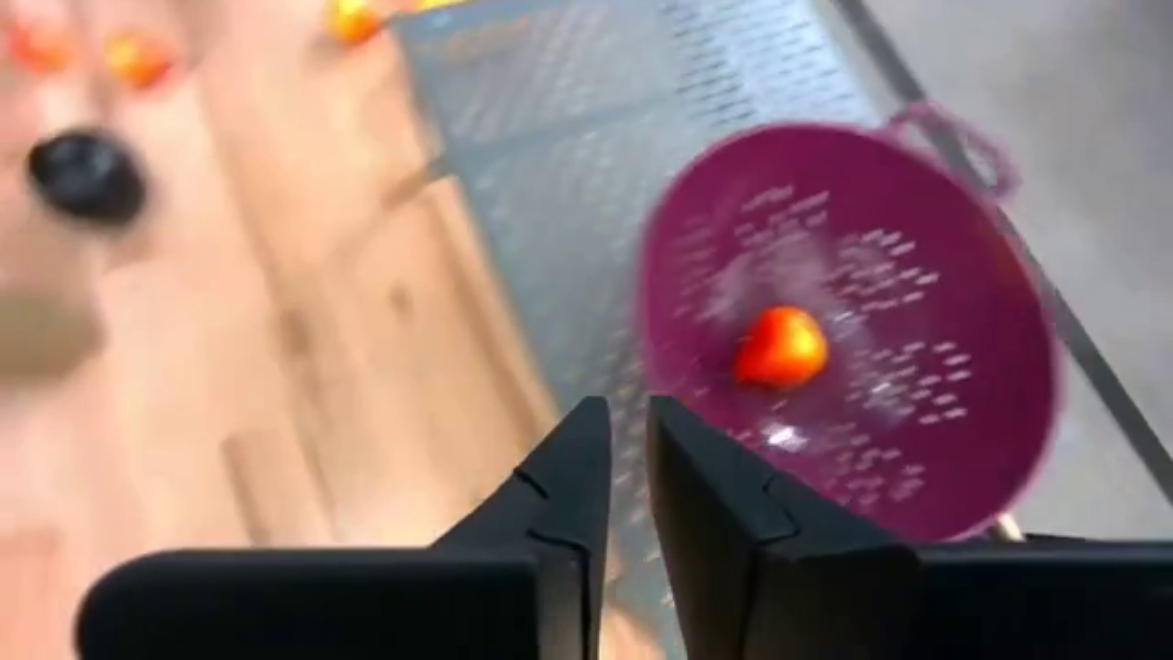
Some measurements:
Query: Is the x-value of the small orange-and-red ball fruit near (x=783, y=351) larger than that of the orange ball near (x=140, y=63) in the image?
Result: yes
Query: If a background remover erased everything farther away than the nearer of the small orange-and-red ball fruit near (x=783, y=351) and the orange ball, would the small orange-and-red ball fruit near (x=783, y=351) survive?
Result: yes
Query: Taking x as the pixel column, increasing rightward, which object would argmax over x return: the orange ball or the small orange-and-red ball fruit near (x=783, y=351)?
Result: the small orange-and-red ball fruit
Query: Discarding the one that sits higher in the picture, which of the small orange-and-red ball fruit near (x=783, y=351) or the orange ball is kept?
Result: the small orange-and-red ball fruit
